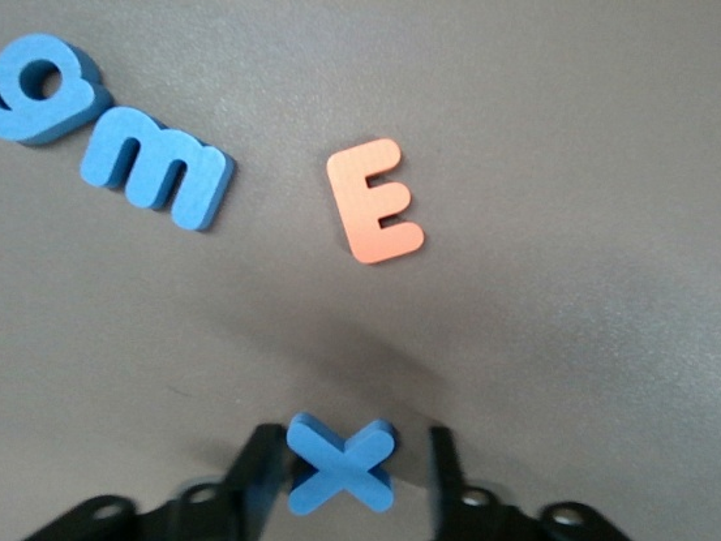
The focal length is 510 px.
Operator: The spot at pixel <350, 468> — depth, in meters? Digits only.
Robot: 0.148
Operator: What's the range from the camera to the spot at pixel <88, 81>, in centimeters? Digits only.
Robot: 14.0
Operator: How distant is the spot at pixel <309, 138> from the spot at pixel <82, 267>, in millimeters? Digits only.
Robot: 77
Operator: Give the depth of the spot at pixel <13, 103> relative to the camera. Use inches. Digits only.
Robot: 5.5
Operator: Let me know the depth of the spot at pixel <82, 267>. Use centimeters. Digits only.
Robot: 15.2
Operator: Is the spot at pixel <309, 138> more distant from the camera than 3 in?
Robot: yes
